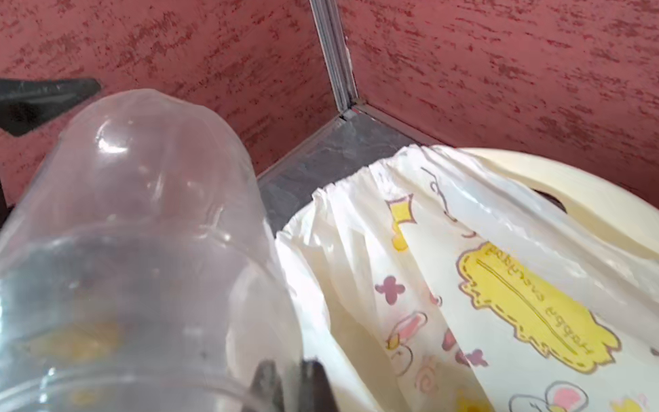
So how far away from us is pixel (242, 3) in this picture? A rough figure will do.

About 70 centimeters.

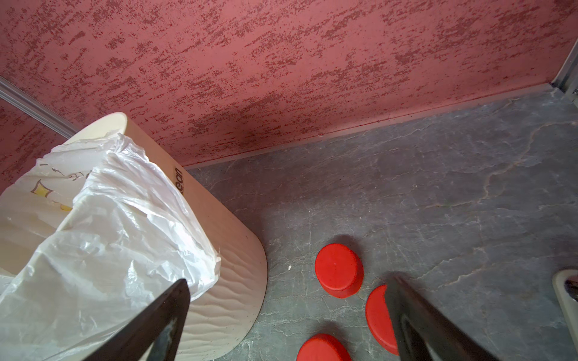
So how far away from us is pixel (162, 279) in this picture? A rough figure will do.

About 16 centimeters.

